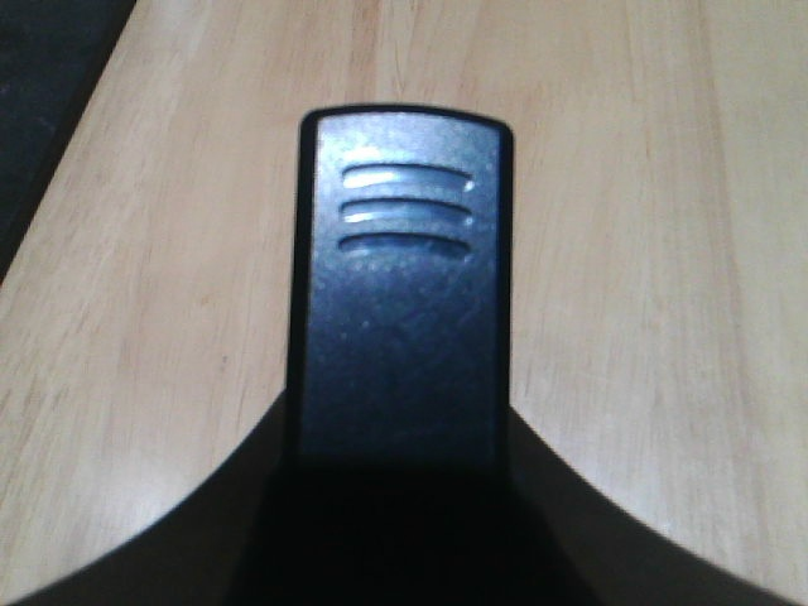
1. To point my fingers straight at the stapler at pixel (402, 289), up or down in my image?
Up
